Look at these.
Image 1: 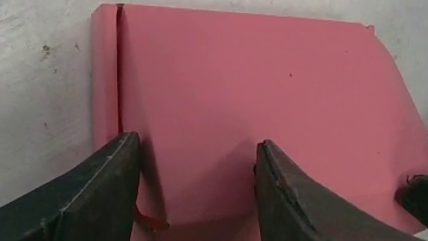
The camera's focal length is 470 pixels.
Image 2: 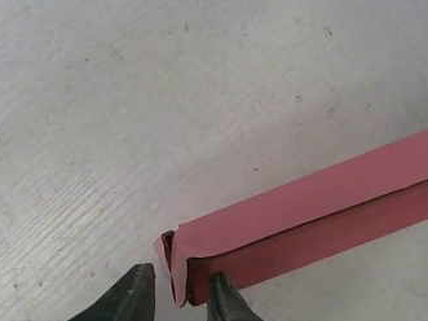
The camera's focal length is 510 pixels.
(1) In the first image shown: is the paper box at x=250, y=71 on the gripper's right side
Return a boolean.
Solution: True
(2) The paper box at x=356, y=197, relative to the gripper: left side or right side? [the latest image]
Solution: right
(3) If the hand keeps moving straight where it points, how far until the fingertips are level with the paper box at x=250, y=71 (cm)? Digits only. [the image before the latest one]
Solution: 3.9
